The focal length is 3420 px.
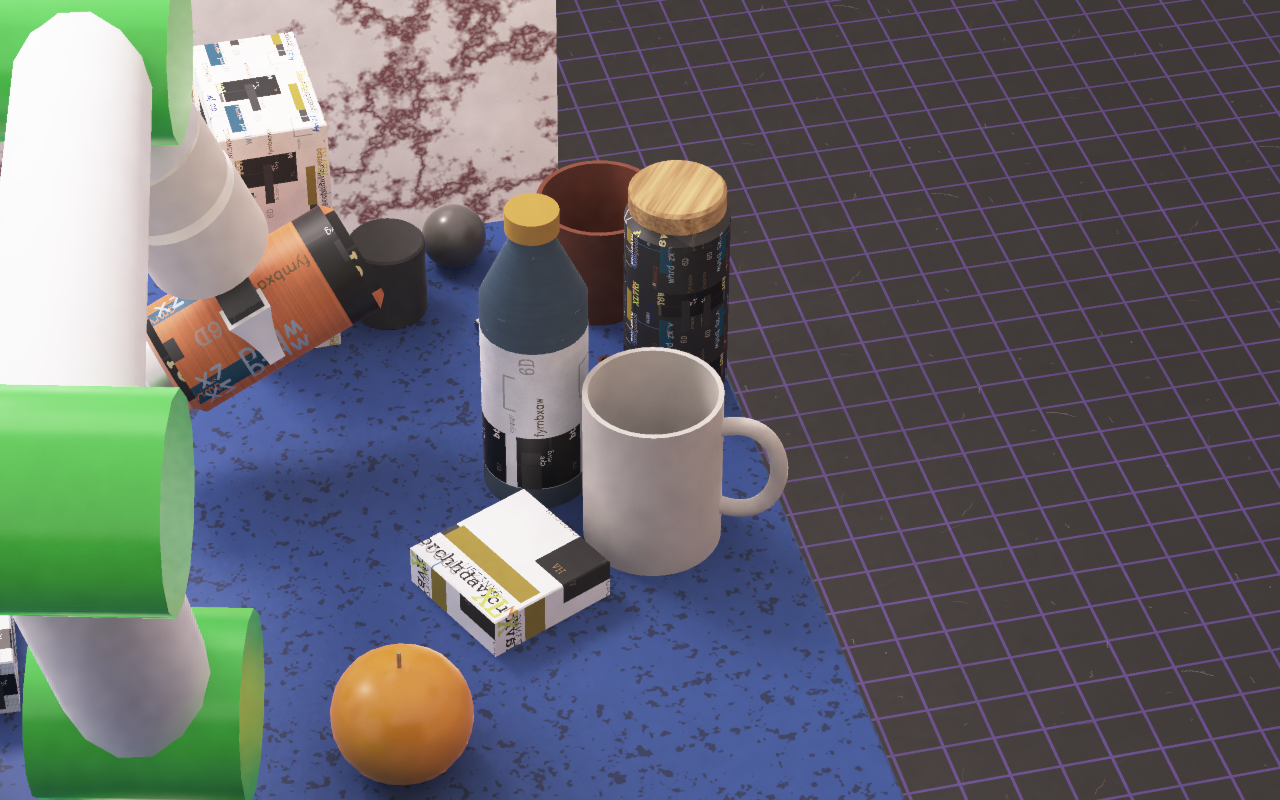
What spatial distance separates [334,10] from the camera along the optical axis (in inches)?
94.90

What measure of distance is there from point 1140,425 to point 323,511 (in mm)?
1185

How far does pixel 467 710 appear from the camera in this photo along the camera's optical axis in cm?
175.0

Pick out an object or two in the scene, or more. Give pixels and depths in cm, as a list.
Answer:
- cylinder (395, 270): 203.0 cm
- ball (453, 235): 207.9 cm

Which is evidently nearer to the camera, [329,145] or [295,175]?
[295,175]

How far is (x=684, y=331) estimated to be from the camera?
6.439 ft

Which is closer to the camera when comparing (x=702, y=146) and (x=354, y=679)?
(x=354, y=679)

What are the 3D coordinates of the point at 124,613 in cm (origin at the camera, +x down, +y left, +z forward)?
(8.2, 19.9, 131.8)

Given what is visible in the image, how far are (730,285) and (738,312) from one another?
0.131ft

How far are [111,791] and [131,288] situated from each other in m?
0.246

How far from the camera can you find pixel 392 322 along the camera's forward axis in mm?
2054

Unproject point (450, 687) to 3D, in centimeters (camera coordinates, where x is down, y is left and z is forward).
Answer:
(14.7, 9.7, 174.2)

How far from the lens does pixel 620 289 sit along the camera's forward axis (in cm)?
204.4

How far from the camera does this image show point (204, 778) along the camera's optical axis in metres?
1.536

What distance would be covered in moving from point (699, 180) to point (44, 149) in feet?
1.652

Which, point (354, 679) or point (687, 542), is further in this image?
point (687, 542)

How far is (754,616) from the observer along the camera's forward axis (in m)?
1.869

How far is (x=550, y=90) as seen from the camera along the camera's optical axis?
8.199 feet
